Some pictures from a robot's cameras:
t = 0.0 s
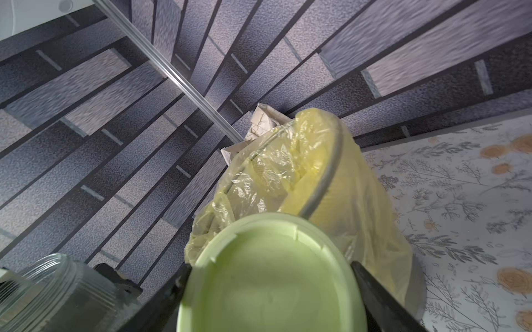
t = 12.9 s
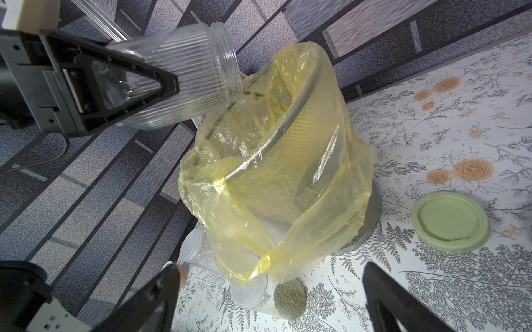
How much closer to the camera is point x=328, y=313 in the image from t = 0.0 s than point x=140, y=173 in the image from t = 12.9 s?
63.6 cm
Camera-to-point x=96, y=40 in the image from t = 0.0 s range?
approx. 67.9 cm
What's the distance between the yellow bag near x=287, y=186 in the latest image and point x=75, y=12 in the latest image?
approx. 94.9 cm
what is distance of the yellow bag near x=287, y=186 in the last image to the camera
approx. 18.6 cm
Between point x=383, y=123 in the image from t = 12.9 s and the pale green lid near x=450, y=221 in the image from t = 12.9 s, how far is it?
approx. 25.0 cm
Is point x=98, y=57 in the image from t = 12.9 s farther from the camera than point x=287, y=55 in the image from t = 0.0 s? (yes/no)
no
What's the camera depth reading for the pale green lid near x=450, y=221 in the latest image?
approx. 25.7 cm
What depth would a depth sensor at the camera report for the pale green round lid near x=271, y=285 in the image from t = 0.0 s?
approx. 8.5 cm
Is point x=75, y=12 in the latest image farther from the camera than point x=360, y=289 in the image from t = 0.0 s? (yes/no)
yes
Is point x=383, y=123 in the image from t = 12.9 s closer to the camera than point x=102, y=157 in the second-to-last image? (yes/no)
yes
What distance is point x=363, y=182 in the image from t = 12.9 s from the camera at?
approx. 21.6 cm
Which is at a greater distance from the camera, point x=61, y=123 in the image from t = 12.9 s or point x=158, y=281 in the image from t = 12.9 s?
point x=61, y=123 in the image from t = 12.9 s
